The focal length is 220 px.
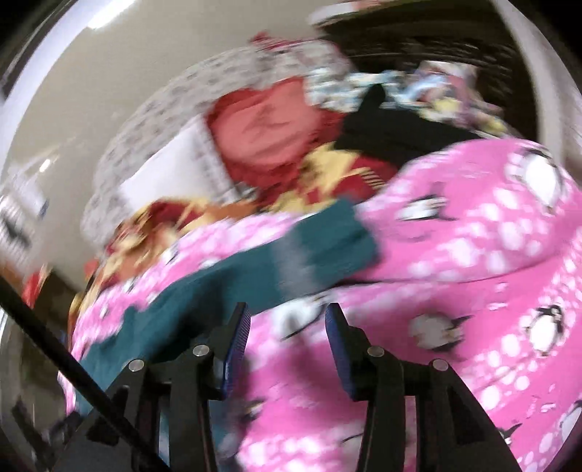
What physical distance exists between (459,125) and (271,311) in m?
0.40

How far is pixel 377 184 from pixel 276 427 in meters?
0.31

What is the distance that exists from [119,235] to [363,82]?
94.2 centimetres

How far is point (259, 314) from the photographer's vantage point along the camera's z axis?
0.587 ft

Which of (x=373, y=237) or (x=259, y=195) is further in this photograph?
(x=259, y=195)

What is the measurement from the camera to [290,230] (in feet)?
0.65

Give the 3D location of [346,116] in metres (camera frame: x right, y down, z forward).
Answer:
(0.128, -0.288, 0.404)

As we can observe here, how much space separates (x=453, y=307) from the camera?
135 mm

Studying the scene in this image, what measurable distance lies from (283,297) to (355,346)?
102 mm

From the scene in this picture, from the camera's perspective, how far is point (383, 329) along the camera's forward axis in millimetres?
146

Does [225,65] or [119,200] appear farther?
[119,200]

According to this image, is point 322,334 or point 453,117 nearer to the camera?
point 322,334

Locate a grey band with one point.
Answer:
(305, 254)

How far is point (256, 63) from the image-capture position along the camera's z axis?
0.55 m

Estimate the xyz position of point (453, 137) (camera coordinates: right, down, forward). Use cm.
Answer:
(25.7, -17.5, 24.1)

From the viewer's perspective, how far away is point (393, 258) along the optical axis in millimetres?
160

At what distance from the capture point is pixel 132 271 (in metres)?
0.53

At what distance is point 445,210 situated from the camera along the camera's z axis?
0.468 feet
